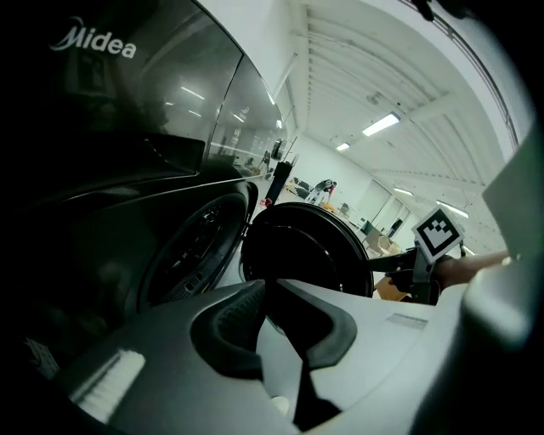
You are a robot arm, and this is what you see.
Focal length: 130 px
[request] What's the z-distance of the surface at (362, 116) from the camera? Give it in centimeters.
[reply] Around 201.1 cm.
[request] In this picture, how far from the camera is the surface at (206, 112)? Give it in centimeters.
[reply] 8.0 cm from the camera.
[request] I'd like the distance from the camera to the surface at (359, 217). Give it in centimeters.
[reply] Around 509.5 cm.
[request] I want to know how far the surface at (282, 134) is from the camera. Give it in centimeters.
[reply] About 31.1 cm.
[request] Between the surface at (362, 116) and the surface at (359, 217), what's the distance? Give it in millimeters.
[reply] ~4274 mm
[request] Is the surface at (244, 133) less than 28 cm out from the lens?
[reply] Yep
